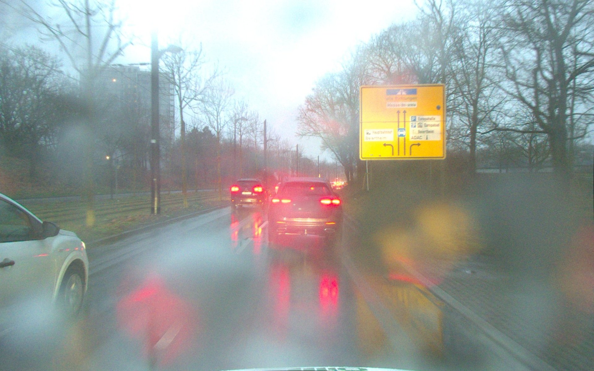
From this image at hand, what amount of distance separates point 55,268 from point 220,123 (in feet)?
96.5

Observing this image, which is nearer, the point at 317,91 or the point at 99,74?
the point at 99,74

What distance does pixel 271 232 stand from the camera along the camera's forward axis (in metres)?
11.4

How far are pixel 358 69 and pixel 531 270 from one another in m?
13.6

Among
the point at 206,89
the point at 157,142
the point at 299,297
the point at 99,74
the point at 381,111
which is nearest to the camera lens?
the point at 299,297

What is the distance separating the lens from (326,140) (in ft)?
68.9

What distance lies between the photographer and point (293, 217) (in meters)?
11.5

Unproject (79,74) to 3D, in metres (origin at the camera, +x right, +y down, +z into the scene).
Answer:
(-5.97, -2.77, 13.41)

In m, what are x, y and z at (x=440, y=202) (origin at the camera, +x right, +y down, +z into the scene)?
(7.16, 0.96, 25.81)

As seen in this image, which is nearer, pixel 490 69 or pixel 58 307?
pixel 58 307

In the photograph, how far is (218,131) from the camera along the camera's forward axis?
111ft

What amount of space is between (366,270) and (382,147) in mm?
10287

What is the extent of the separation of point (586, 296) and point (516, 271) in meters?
2.00

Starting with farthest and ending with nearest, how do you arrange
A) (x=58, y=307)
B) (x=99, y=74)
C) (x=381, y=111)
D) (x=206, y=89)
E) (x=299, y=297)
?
1. (x=206, y=89)
2. (x=381, y=111)
3. (x=99, y=74)
4. (x=299, y=297)
5. (x=58, y=307)

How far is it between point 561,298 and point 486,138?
47.5 ft

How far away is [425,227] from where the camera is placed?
13952mm

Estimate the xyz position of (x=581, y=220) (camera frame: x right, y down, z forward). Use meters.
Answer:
(8.38, 1.09, 14.98)

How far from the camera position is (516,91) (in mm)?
19549

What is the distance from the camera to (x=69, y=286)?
15.0 feet

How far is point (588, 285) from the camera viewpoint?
22.8 ft

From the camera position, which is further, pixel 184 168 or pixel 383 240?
pixel 184 168

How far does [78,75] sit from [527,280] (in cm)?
1199

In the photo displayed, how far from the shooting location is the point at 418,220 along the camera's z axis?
1630cm
